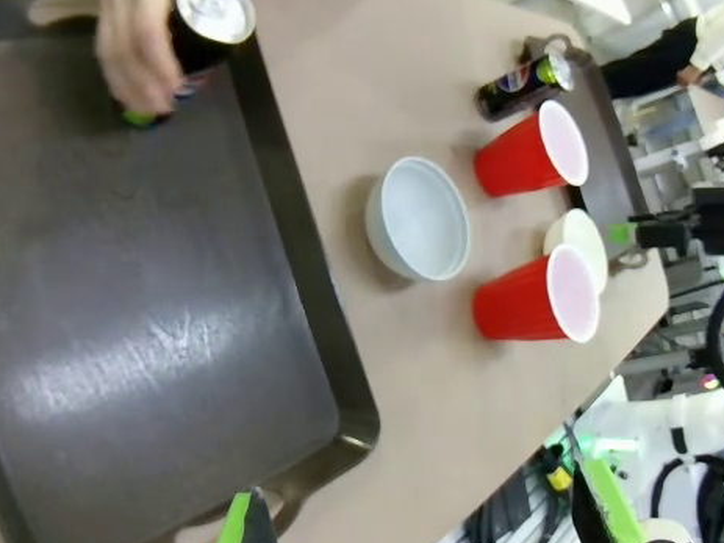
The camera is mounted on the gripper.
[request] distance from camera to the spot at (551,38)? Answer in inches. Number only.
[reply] 34.5
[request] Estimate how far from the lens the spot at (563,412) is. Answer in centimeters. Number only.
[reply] 68.7
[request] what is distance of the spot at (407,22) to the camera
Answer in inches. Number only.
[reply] 25.5
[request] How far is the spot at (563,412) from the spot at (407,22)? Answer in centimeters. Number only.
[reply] 52.9
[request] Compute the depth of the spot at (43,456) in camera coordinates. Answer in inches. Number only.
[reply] 11.9
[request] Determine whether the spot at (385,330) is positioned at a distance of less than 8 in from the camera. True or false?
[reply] False
